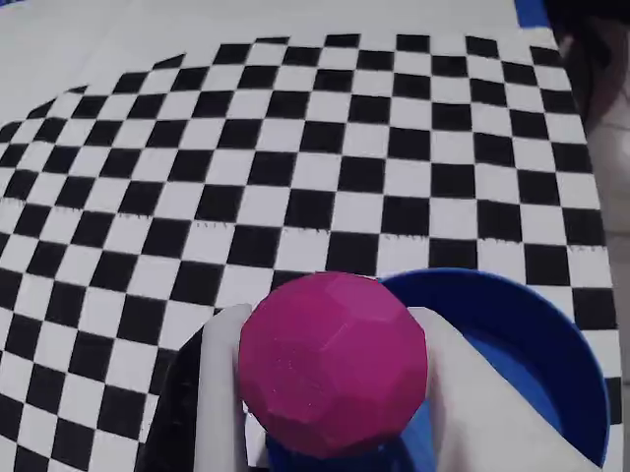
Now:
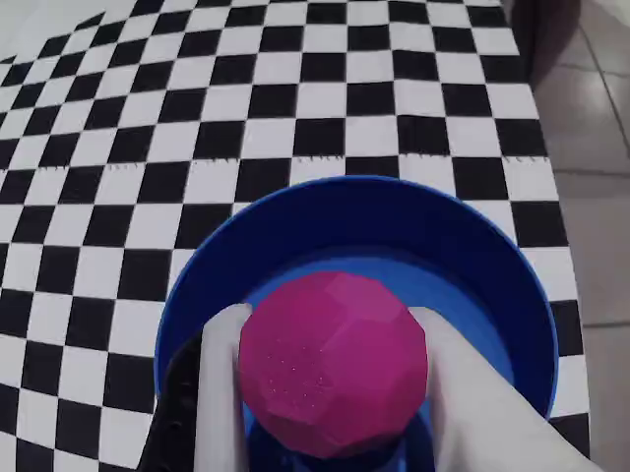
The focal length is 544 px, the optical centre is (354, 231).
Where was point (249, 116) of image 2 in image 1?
[339, 188]
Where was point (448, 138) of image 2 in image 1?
[521, 225]
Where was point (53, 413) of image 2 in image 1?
[134, 454]
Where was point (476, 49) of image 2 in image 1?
[549, 136]
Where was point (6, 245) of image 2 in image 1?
[84, 286]
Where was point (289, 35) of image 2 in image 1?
[377, 107]
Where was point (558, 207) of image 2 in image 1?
[611, 294]
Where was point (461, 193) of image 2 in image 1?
[530, 278]
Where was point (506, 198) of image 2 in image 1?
[568, 284]
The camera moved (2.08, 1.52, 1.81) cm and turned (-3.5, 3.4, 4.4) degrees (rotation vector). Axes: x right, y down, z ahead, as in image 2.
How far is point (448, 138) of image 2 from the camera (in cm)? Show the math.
Same point in image 1: (521, 225)
Lens distortion: too large to triangulate
Depth by eye ≈ 20.8 cm
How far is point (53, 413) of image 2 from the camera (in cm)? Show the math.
Same point in image 1: (134, 454)
Lens distortion: too large to triangulate
Depth by eye ≈ 15.3 cm
